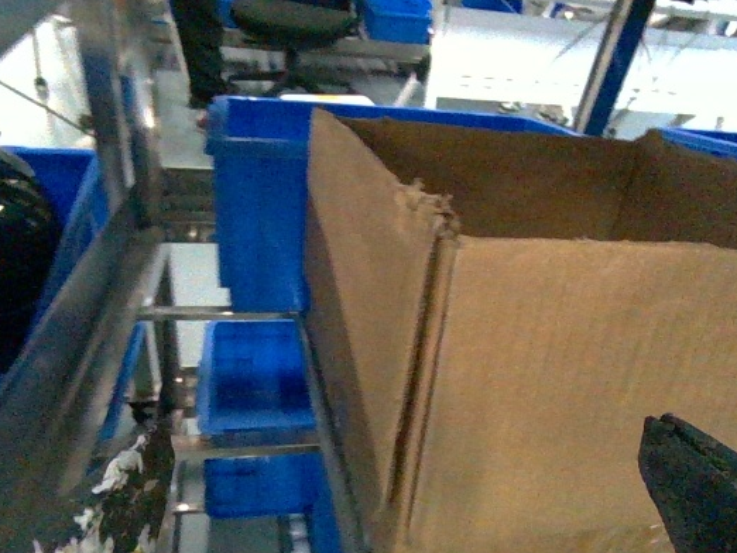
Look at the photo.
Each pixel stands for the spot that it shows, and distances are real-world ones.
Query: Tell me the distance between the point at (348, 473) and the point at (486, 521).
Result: Roughly 13.8 centimetres
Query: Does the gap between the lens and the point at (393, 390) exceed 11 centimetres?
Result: Yep
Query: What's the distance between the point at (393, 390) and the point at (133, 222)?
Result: Roughly 63.5 centimetres
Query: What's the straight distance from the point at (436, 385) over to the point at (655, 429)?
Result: Roughly 12.7 centimetres
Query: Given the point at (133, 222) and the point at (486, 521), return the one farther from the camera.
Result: The point at (133, 222)
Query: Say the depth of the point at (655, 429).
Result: Roughly 9.6 centimetres
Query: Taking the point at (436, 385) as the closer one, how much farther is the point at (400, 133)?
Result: Roughly 27.2 centimetres
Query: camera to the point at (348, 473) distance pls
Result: Roughly 37.6 centimetres
